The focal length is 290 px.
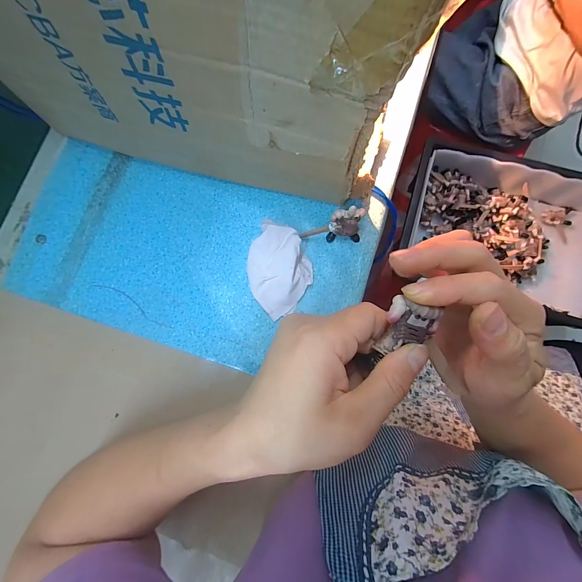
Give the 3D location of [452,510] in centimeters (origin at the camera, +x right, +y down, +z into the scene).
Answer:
(11.5, 15.7, 20.4)

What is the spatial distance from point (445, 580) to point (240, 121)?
1.135 feet

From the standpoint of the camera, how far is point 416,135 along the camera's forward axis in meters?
0.84

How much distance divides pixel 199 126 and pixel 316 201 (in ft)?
0.49

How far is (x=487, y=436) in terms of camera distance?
0.27 m

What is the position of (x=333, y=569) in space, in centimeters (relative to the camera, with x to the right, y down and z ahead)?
(2.5, 16.4, 16.9)

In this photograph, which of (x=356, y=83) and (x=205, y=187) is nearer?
(x=356, y=83)

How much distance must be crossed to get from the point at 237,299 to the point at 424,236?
1.633ft

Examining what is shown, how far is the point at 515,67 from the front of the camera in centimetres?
56.2

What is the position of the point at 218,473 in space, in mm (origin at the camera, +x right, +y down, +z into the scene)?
(-41, 103, 161)

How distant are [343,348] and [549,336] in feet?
4.81

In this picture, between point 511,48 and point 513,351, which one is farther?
point 511,48

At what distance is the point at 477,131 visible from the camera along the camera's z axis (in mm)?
627

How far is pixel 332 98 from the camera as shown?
204 mm

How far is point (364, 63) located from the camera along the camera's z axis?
175mm

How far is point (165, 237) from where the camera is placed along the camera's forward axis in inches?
13.57

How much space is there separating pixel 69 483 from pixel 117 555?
2.62 inches

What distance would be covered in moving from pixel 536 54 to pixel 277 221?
62.3 cm

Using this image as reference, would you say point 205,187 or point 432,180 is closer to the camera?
point 205,187

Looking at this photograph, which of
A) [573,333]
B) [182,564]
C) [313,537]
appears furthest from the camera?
[573,333]

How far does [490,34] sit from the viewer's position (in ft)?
2.01

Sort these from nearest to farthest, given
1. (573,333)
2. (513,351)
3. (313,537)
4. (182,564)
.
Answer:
(513,351), (313,537), (182,564), (573,333)

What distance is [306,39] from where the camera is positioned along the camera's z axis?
0.573 feet
